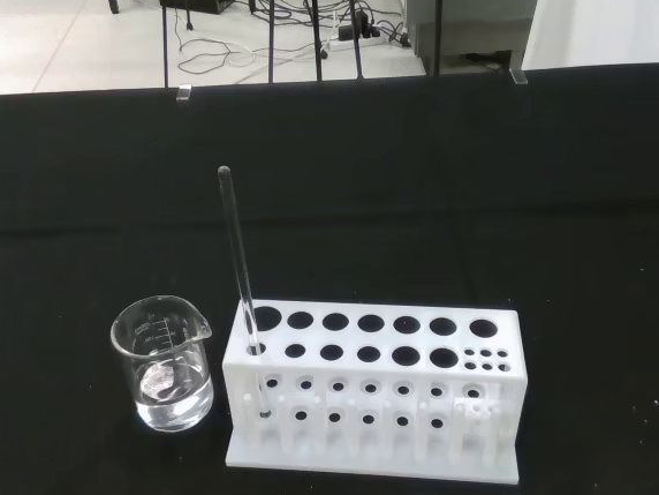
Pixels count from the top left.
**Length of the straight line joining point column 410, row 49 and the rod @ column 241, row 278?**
~2353 millimeters

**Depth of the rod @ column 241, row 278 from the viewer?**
~505 millimeters

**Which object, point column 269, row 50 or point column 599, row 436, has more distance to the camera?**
Point column 269, row 50

